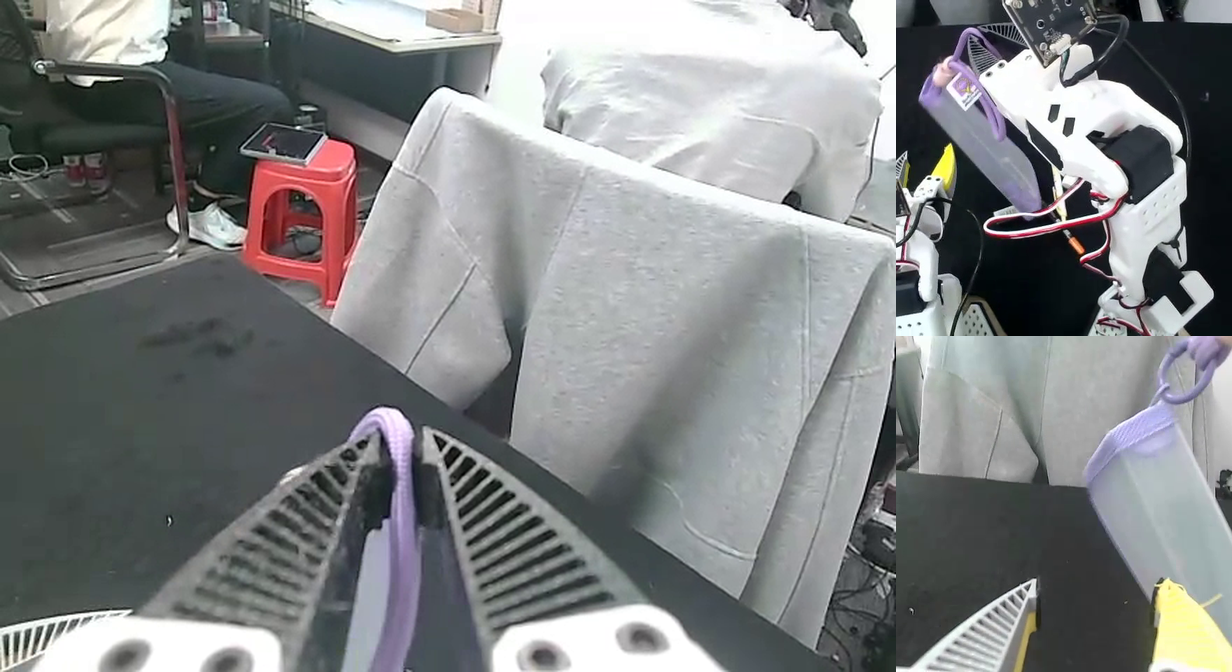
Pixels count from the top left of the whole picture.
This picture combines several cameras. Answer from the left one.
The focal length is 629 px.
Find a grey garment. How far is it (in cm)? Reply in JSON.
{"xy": [629, 321], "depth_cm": 61.6}
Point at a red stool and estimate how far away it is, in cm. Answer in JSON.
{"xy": [297, 176], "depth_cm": 179.5}
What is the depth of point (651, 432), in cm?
70.1
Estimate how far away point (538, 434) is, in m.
0.700
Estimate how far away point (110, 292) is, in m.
0.720
